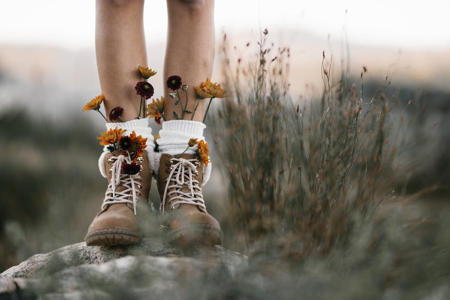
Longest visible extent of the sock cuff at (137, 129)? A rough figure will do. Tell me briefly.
My estimate is 0.1 m.

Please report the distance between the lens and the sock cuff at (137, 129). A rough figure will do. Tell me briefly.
1.3 m, roughly.

